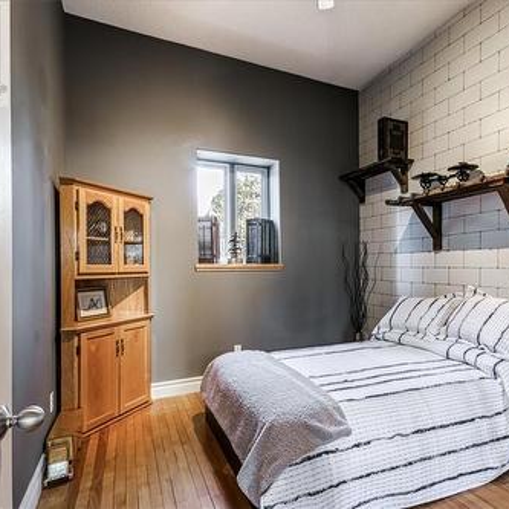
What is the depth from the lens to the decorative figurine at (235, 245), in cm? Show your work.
Edges: (235, 232), (235, 263)
Physical size across the line of sight ≈ 33.1 cm
Size in pixels = 263 − 232 = 31 px
Focal length ≈ 380 px
Distance = focal length × physical size ÷ size in pixels = 380 × 33.1 ÷ 31 = 405.7 cm
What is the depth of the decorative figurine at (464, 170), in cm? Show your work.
Edges: (447, 169), (478, 169)
Physical size across the line of sight ≈ 24.0 cm
Size in pixels = 478 − 447 = 31 px
Distance = focal length × physical size ÷ size in pixels = 380 × 24.0 ÷ 31 = 294.2 cm
